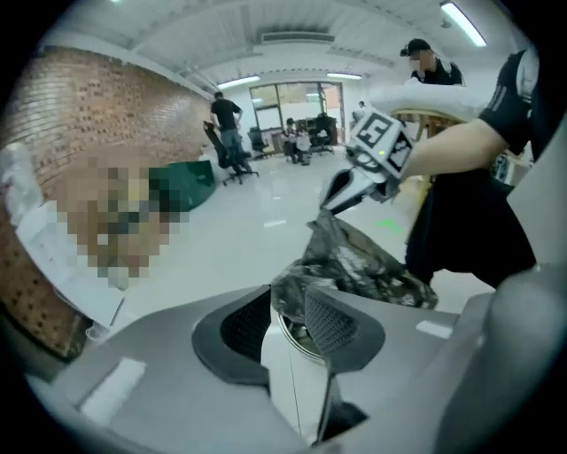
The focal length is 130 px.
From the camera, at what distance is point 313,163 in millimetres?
2596

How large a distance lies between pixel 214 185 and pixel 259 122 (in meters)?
3.489

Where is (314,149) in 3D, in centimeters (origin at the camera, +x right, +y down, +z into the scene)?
(80.0, -211.7, 351.0)

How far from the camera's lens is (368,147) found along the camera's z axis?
0.519ft

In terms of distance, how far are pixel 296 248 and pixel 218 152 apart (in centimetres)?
209.9

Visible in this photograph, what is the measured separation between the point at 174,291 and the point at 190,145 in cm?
294.5

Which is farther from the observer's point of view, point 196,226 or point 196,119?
point 196,119

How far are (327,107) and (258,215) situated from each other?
5385mm

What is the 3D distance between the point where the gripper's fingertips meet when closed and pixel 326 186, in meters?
0.196

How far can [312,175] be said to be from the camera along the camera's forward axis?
1.949 m

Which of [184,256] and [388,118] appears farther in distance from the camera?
[184,256]

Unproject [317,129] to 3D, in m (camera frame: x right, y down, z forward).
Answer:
(0.896, -2.687, 3.303)

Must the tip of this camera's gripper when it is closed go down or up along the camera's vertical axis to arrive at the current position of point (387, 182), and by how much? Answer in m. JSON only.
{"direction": "up", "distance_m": 0.117}

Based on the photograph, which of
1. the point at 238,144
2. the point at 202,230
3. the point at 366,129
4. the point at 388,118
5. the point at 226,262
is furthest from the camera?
the point at 238,144

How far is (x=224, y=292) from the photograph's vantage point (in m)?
0.607

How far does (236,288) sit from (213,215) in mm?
989

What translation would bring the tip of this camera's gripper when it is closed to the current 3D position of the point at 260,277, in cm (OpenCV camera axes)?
(-14.4, 23.2, 55.1)

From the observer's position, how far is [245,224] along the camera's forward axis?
1.095 metres

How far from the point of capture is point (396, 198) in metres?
1.113

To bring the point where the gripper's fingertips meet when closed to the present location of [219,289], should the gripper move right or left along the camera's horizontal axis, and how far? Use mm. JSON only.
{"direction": "left", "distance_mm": 361}

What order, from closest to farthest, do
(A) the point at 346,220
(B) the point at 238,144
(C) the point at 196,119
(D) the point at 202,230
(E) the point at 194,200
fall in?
1. (A) the point at 346,220
2. (D) the point at 202,230
3. (E) the point at 194,200
4. (B) the point at 238,144
5. (C) the point at 196,119

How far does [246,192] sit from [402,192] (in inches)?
74.26

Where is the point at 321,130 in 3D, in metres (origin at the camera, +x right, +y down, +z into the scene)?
(0.957, -2.531, 3.176)

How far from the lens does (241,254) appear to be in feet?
2.696

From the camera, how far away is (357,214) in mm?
994

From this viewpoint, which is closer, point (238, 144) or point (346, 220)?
point (346, 220)

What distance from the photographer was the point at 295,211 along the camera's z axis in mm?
1146
